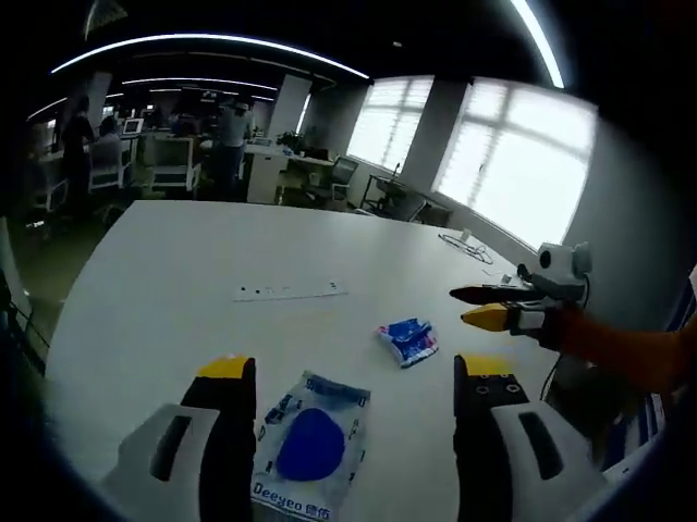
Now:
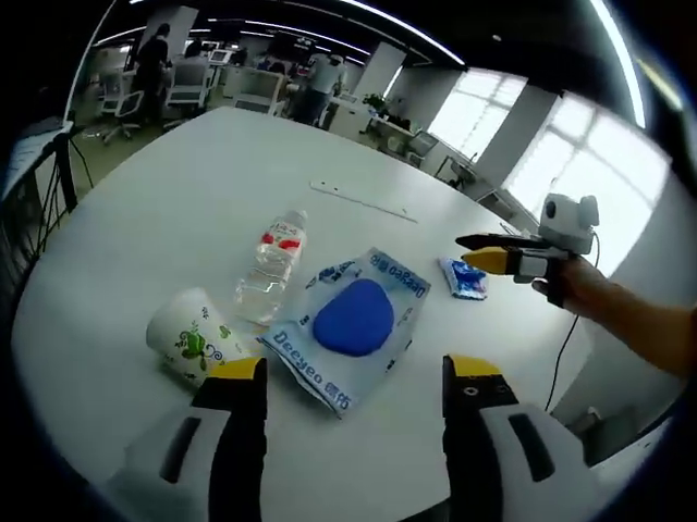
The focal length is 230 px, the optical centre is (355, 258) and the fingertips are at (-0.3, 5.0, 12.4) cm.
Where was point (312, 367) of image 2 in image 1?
[290, 499]
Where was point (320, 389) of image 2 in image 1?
[303, 513]
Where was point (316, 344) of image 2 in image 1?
[286, 480]
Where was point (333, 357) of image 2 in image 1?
[304, 485]
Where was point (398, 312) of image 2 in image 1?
[345, 428]
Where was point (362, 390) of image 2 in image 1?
[336, 502]
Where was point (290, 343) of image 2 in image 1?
[266, 489]
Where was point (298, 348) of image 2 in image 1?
[275, 490]
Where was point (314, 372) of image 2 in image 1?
[293, 503]
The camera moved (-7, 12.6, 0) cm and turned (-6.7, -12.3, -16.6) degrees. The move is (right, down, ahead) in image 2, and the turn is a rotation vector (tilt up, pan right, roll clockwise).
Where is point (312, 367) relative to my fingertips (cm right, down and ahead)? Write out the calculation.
Same point in image 1: (290, 499)
Lens distortion: too large to triangulate
Estimated depth ≈ 18.5 cm
Right of the camera ≈ -3.8 cm
Down from the camera ≈ 9.6 cm
Offset = (right, down, depth) − fingertips = (-3.8, 9.6, 18.5) − (-0.3, 5.0, 12.4) = (-3.5, 4.6, 6.1) cm
Between the fingers? no
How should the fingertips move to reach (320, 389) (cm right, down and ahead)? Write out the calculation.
Same point in image 1: (303, 513)
Lens distortion: too large to triangulate
Estimated depth ≈ 16.8 cm
Right of the camera ≈ -2.9 cm
Down from the camera ≈ 11.0 cm
Offset = (right, down, depth) − fingertips = (-2.9, 11.0, 16.8) − (-0.3, 5.0, 12.4) = (-2.6, 6.0, 4.4) cm
Between the fingers? no
